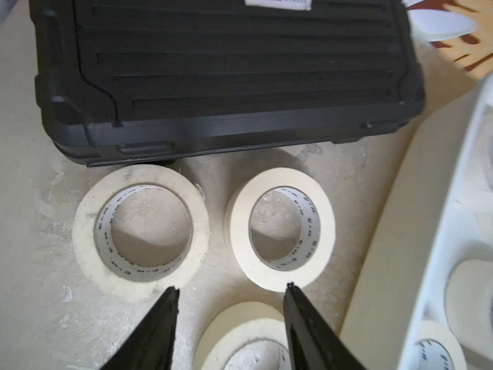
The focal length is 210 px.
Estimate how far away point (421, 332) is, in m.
0.232
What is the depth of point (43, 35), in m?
0.144
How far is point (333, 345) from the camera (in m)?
0.062
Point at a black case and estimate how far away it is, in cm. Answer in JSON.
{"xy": [164, 80], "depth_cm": 16.0}
